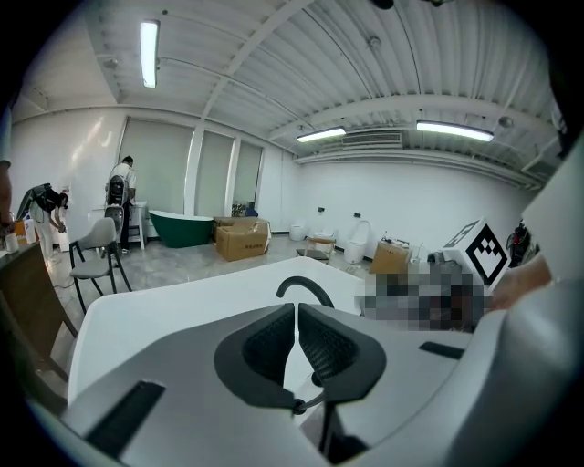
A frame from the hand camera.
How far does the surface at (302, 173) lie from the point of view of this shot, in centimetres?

458.1 cm.

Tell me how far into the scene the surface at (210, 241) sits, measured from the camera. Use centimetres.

285.0 cm.

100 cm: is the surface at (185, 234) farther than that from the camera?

Yes.

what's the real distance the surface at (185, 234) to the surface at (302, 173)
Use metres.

3.959 m.

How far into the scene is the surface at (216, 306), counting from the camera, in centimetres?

59.7 cm.

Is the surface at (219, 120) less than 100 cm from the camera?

No.

